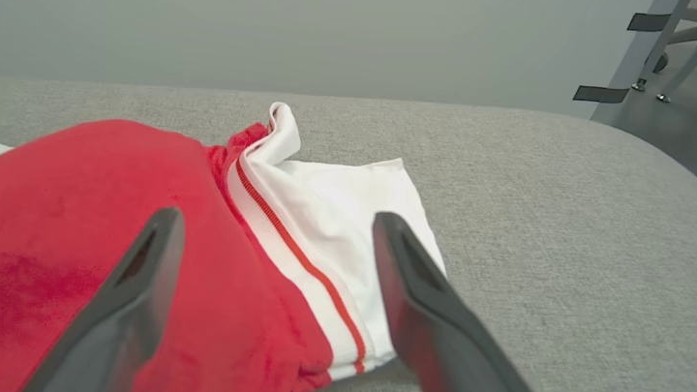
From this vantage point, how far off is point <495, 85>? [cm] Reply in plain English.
Along the camera's viewing axis, point <495, 85> is 62.7 centimetres out.

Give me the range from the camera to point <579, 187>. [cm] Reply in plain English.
From where the picture was taken, point <579, 187> is about 31.6 centimetres away.

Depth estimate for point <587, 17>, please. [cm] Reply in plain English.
The estimated depth of point <587, 17> from the camera is 58.5 centimetres.

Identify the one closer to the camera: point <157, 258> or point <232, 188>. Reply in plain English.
Out of point <157, 258> and point <232, 188>, closest to the camera is point <157, 258>.

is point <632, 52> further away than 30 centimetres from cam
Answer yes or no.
Yes.

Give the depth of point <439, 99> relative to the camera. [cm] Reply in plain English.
Point <439, 99> is at a depth of 62.7 centimetres.

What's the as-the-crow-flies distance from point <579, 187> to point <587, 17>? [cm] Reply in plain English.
The estimated distance from point <587, 17> to point <579, 187> is 35.8 centimetres.

